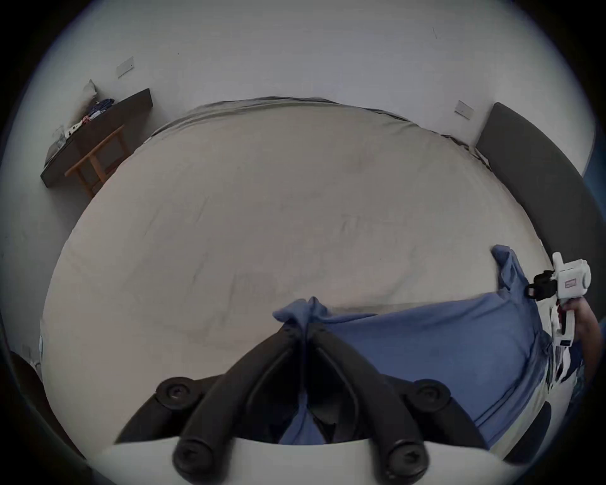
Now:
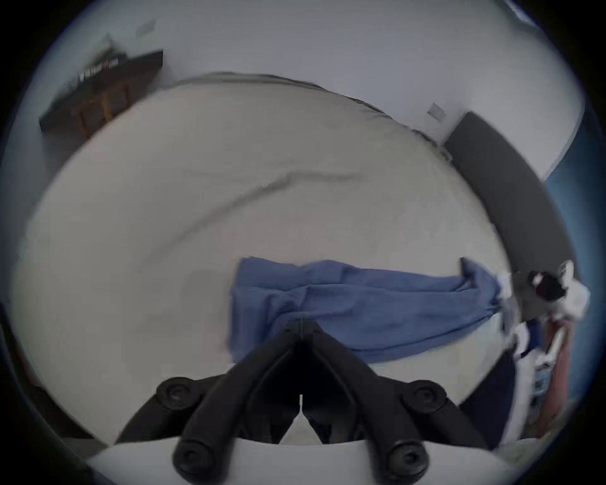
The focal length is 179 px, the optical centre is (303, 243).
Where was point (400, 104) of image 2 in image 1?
[423, 107]
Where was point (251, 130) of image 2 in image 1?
[232, 220]
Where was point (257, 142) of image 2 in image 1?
[238, 250]
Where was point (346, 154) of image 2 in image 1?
[377, 234]
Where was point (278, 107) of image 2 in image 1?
[275, 153]
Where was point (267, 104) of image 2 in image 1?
[260, 152]
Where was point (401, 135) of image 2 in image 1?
[435, 151]
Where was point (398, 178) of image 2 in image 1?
[449, 248]
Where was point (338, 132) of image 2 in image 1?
[362, 183]
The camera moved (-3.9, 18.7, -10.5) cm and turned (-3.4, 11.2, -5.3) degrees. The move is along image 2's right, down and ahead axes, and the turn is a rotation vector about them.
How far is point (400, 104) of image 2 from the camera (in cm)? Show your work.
Match in image 1: (423, 107)
Lens distortion: too large to triangulate
Depth by eye ≈ 88.6 cm
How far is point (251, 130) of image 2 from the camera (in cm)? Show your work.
Match in image 1: (232, 220)
Lens distortion: too large to triangulate
Depth by eye ≈ 33.7 cm
